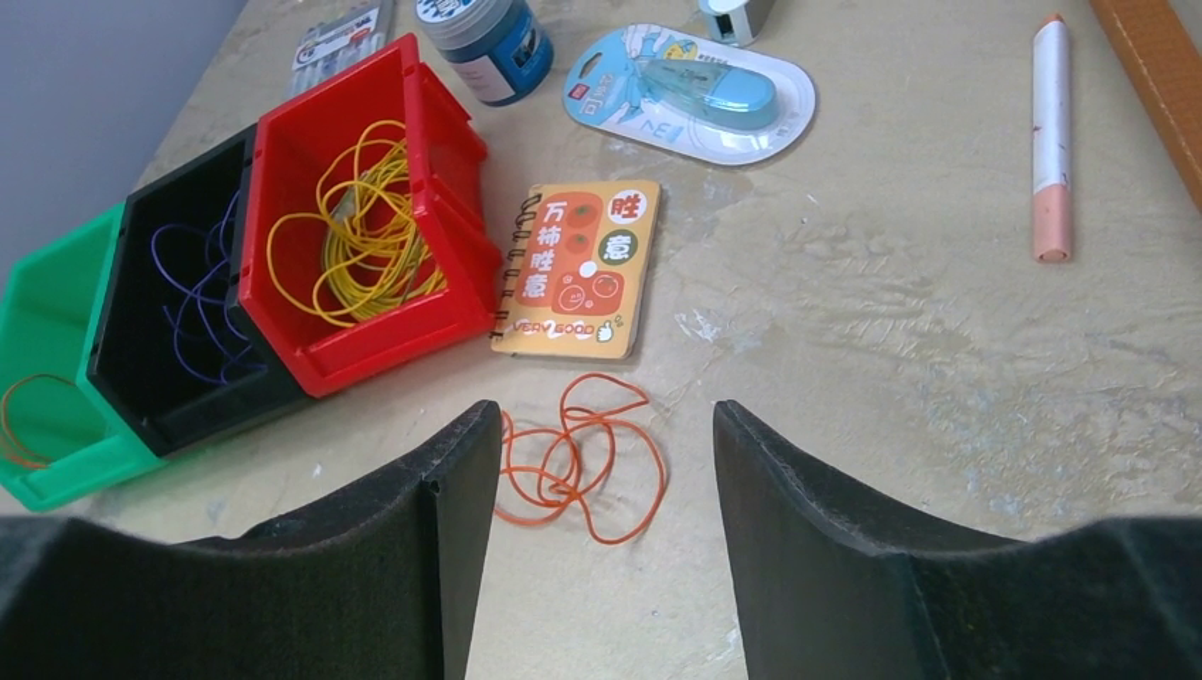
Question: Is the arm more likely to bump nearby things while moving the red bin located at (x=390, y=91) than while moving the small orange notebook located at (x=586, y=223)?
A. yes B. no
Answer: A. yes

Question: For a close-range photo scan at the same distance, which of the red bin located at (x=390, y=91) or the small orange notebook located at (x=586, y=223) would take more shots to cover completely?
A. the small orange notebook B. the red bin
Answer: B. the red bin

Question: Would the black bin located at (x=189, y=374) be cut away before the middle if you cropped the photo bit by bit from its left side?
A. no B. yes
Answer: B. yes

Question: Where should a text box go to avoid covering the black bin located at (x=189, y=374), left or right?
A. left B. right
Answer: B. right

